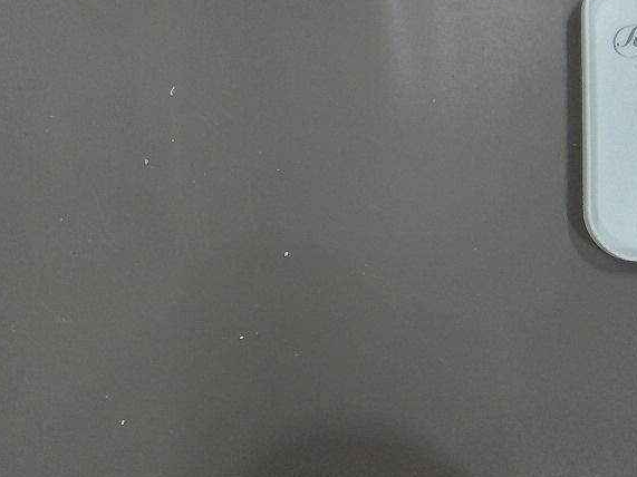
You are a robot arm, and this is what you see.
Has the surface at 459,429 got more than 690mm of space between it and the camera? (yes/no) no
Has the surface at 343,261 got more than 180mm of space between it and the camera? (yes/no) yes
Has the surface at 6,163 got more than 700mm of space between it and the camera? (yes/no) no
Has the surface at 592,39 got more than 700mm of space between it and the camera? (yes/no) no
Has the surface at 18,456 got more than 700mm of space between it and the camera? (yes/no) no
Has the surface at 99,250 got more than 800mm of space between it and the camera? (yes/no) no
